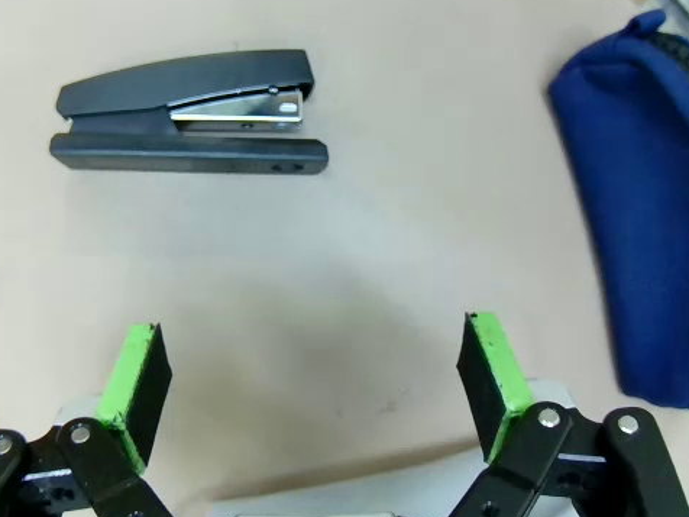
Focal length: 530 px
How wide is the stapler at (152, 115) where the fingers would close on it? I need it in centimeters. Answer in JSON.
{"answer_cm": 5.0}
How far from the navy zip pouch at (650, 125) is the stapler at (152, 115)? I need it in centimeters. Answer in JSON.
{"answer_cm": 24.4}
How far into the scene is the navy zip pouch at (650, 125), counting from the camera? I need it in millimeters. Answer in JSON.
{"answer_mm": 222}
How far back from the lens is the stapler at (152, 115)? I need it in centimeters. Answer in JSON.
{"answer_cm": 22.1}
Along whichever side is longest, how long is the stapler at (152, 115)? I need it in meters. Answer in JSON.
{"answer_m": 0.108}
